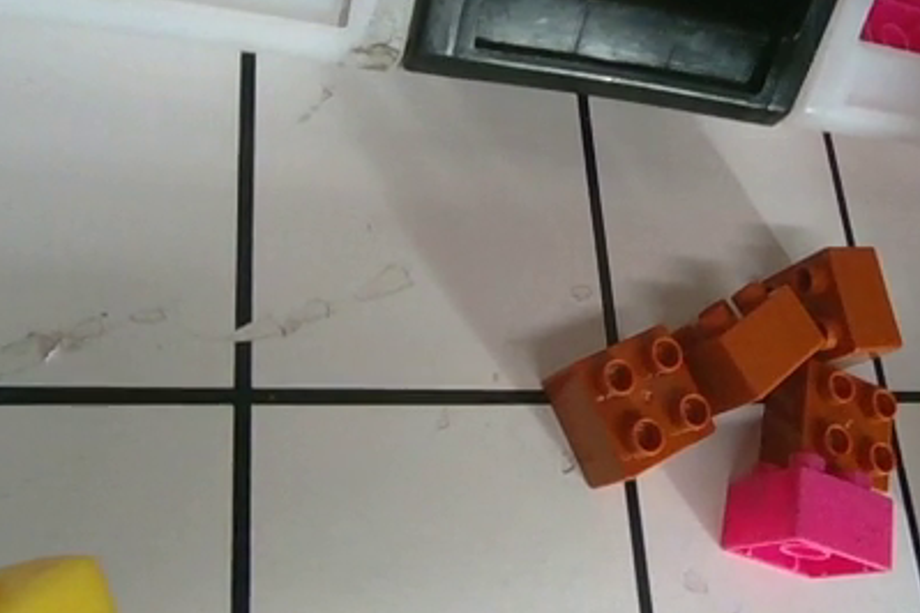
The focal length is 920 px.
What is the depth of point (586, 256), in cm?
26.2
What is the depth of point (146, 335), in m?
0.203
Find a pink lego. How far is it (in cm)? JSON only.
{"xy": [898, 24], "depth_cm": 32.8}
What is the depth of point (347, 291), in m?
0.227
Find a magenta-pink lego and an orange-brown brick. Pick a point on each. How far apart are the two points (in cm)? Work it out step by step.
Magenta-pink lego: at (798, 519), depth ≈ 22.5 cm
Orange-brown brick: at (630, 409), depth ≈ 22.9 cm
Offset across the image ≈ 5.0 cm
Depth offset = 22.9 - 22.5 = 0.4 cm
Total distance = √(offset across the image² + depth offset²) = √(5.0² + 0.4²) = 5.0 cm
